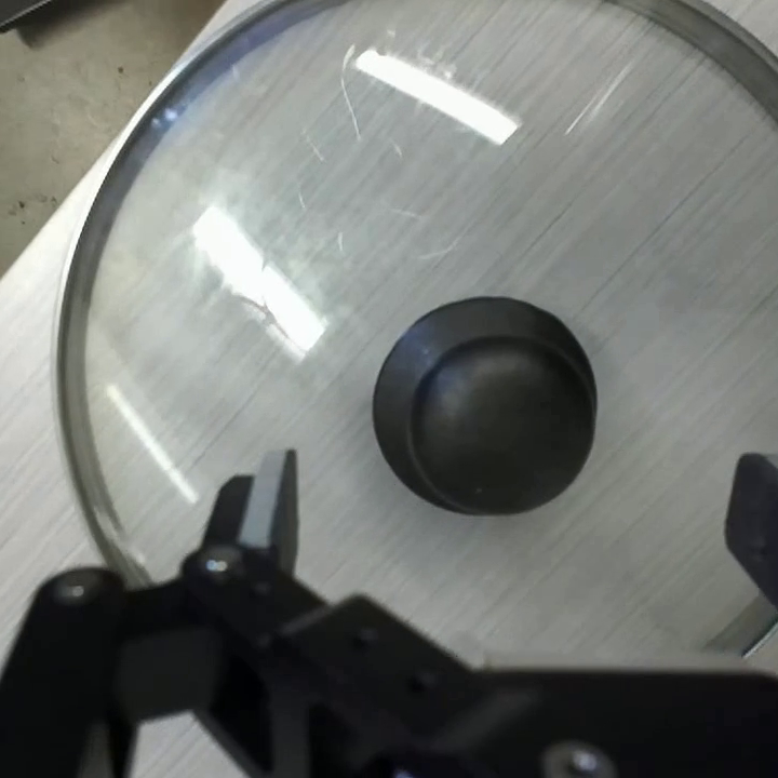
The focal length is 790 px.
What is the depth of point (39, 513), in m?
0.257
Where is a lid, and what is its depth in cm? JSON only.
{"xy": [478, 263], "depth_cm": 24.2}
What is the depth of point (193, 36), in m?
1.110
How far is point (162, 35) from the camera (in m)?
1.108
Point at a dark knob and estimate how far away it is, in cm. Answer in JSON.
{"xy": [483, 406], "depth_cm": 18.6}
